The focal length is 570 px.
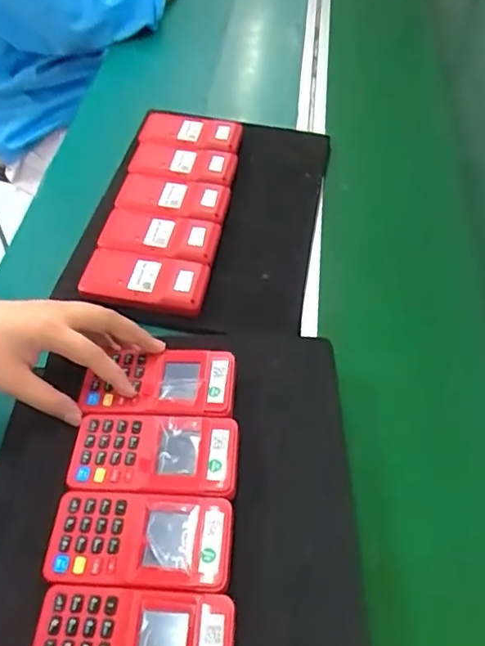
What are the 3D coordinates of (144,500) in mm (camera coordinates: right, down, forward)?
(-70, 126, 401)

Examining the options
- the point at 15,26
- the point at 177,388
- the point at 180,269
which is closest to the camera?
the point at 177,388

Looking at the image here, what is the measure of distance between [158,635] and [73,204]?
2.816 feet

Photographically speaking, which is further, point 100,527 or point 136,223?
point 136,223

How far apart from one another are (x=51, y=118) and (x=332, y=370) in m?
0.795

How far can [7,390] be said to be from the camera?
1.381 ft

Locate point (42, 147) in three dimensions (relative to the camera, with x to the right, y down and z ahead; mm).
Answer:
(-367, -322, 1036)

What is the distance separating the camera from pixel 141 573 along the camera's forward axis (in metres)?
0.370

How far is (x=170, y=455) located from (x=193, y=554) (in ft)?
0.242

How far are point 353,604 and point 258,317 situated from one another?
268 millimetres

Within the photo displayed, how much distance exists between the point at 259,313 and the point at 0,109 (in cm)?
74.4

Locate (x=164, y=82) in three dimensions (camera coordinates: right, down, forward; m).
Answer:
(-0.131, -0.405, 0.952)

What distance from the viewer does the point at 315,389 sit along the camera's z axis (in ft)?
1.629

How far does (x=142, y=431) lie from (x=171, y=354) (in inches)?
2.89

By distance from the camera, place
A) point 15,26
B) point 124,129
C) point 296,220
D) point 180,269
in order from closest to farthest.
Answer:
point 180,269 → point 296,220 → point 15,26 → point 124,129

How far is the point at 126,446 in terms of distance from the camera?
427 mm

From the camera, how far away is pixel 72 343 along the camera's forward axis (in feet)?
1.391

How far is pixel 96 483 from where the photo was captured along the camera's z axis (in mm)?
410

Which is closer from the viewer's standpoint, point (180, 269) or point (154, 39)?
point (180, 269)

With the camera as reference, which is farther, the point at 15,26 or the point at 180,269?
the point at 15,26

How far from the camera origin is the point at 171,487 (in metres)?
0.405

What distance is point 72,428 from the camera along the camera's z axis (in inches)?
17.58

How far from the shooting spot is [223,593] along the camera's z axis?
36.3cm
